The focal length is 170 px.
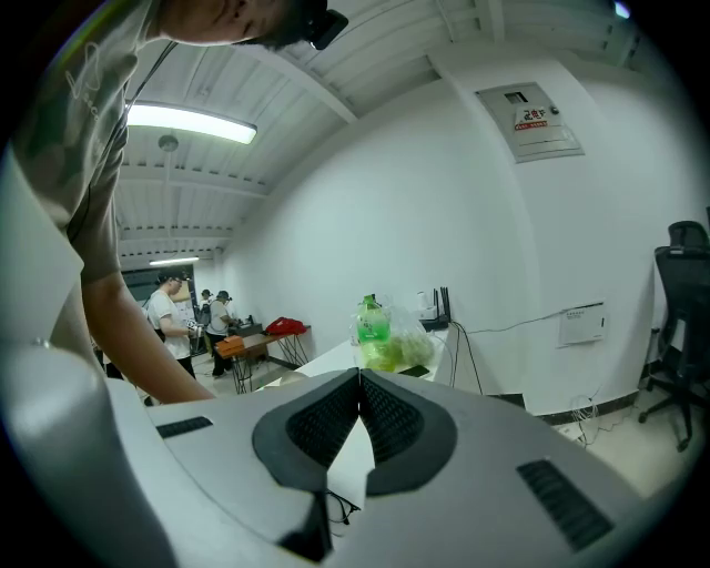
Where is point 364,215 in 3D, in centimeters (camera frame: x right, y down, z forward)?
(2.9, -57.5, 133.6)

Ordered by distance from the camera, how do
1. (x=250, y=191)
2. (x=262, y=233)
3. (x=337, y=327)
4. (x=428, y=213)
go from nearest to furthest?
1. (x=428, y=213)
2. (x=337, y=327)
3. (x=250, y=191)
4. (x=262, y=233)

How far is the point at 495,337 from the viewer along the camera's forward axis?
89.2 cm

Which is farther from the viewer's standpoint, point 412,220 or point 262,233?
point 262,233

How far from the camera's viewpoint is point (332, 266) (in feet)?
5.248

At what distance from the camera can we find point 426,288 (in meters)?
1.132

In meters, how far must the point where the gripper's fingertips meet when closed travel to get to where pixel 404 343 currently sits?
0.522

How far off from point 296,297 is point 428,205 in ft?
5.672

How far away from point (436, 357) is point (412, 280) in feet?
2.293

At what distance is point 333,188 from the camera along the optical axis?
148.8cm

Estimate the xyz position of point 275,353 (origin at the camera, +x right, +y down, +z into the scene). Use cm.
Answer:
(-146.6, 118.3, 257.8)

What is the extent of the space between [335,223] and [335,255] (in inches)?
12.09

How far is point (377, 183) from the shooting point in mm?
1233

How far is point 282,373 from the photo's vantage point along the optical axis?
226.5 cm

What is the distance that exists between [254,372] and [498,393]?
3.172 meters

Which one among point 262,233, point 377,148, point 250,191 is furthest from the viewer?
point 262,233

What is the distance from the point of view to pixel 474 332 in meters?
0.971

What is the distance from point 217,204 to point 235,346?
8.324 feet

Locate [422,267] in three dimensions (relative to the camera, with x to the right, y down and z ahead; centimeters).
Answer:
(42.9, -11.8, 113.1)

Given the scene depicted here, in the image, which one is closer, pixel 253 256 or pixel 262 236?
pixel 262 236

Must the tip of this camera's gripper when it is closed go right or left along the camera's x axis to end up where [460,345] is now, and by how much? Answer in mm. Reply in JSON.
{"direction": "right", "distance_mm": 594}

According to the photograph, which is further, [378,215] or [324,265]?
[324,265]

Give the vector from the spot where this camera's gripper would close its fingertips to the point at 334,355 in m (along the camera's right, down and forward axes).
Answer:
(-0.130, 0.315, 0.718)

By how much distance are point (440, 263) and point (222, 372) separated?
3515 millimetres

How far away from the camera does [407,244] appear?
117.1 centimetres

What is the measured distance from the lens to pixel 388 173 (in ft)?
3.828

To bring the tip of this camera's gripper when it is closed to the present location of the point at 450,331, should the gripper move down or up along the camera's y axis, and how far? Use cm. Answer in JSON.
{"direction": "down", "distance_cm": 20.3}
